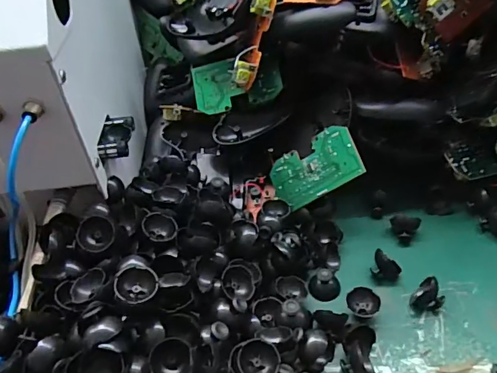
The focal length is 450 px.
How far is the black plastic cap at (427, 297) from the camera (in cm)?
36.1
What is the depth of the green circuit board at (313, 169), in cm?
42.5
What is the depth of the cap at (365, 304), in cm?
36.1
